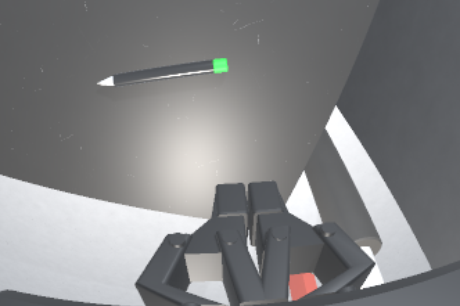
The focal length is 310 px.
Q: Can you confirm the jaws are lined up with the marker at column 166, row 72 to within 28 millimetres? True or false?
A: false
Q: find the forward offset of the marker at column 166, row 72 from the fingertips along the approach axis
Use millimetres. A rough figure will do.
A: 196
